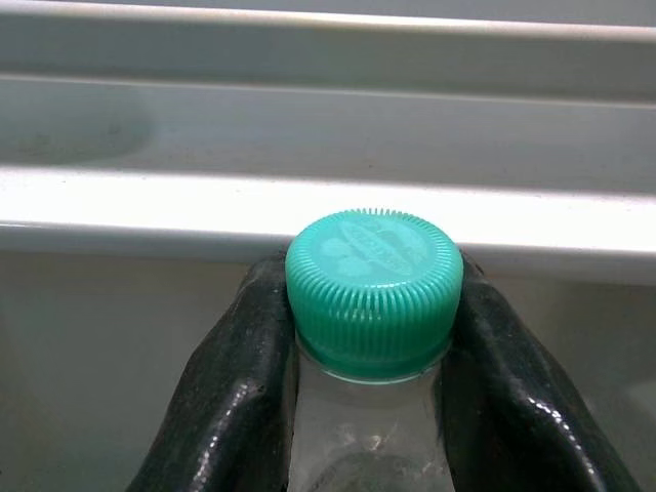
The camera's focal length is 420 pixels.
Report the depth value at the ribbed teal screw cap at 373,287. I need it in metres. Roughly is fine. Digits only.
0.07
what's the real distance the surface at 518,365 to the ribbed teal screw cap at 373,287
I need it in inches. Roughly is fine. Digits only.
1
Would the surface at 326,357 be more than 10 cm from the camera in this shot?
No.
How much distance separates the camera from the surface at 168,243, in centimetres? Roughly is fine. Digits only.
11
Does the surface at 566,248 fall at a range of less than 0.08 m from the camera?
No.
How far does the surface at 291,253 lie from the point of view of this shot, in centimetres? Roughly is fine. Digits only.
8
